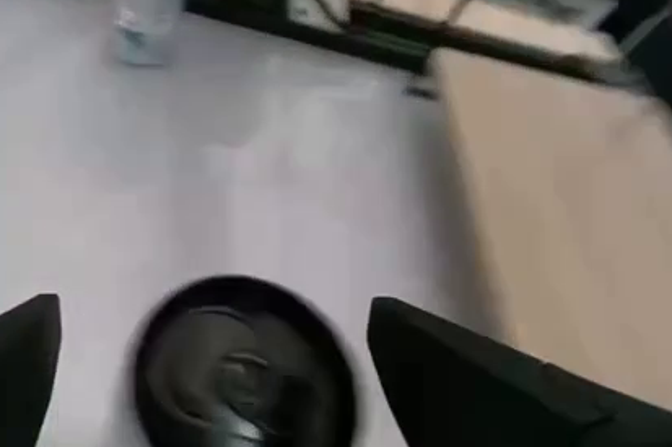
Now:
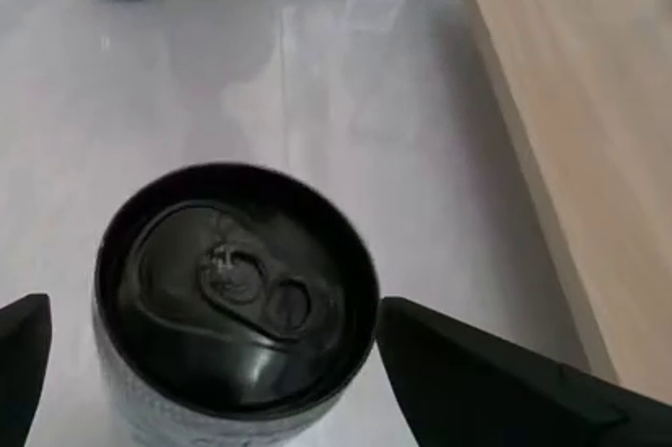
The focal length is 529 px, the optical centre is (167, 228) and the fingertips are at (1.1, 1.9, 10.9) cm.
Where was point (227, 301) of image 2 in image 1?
[238, 402]
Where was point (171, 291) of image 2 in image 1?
[191, 389]
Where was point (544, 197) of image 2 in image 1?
[496, 280]
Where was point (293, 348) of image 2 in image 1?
[293, 444]
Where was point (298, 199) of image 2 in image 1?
[297, 313]
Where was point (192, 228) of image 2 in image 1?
[211, 332]
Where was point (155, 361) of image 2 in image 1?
out of view
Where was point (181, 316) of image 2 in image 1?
[199, 411]
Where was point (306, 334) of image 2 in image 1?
[304, 431]
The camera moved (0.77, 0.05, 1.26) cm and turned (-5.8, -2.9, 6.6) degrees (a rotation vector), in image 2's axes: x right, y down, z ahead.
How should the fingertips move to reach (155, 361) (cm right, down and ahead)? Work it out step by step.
In image 1: out of view, so can't triangulate
Estimated depth: about 10.6 cm
Right of the camera = (x - centre x) * depth / focal length = (155 - 167) * 10.6 / 529 = -0.2 cm
Down from the camera = (y - centre y) * depth / focal length = (361 - 228) * 10.6 / 529 = 2.7 cm
Offset = (right, down, depth) - fingertips = (-0.2, 2.7, 10.6) - (1.1, 1.9, 10.9) = (-1.3, 0.8, -0.3) cm
Between the fingers? yes
